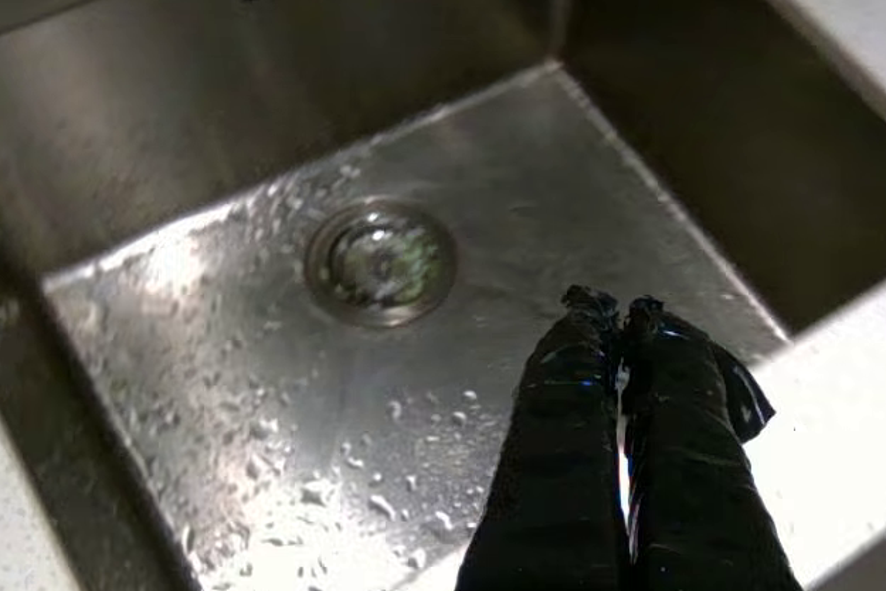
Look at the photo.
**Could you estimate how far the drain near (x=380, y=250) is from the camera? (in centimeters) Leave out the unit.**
72.2

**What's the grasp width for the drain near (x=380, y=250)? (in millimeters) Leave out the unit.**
113

